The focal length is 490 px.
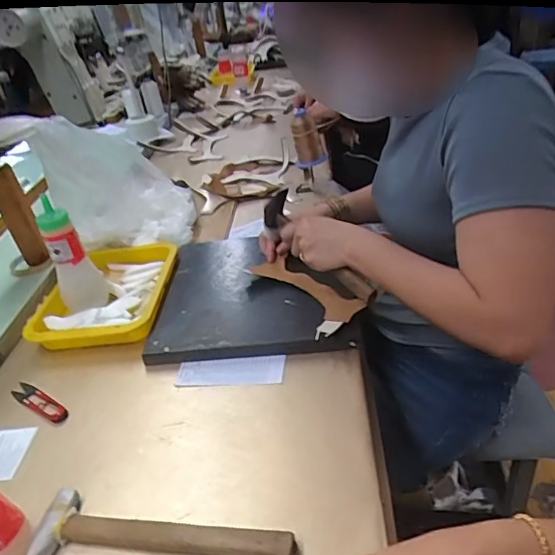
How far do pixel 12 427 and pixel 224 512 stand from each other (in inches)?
12.41

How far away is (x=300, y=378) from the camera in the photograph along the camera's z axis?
2.015 feet

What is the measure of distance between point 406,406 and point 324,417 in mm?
181

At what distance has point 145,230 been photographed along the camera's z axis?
939 millimetres

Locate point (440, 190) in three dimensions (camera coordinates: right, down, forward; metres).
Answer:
(0.183, -0.098, 0.552)

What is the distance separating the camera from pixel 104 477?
0.54 metres

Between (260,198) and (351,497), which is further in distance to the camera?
(260,198)

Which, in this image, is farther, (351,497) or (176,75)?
(176,75)

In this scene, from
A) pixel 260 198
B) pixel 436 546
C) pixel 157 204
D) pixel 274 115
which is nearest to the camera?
pixel 436 546

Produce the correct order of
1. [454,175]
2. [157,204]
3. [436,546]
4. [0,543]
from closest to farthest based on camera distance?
1. [436,546]
2. [0,543]
3. [454,175]
4. [157,204]

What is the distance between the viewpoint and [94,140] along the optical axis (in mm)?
897

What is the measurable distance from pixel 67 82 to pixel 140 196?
913 millimetres

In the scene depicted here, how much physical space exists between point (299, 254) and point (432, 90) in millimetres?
255

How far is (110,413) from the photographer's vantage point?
620 millimetres

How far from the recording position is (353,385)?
606mm

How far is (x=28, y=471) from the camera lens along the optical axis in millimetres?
558

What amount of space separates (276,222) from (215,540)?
0.42 meters

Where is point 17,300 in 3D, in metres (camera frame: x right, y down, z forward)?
(-0.456, 0.041, 0.861)

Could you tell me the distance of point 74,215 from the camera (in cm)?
89.1

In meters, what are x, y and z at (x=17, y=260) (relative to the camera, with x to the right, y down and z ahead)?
(-0.486, -0.032, 0.916)

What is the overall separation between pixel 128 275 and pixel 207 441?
1.283 feet

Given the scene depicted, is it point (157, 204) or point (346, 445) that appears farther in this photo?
point (157, 204)

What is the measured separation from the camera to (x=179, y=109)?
1752mm
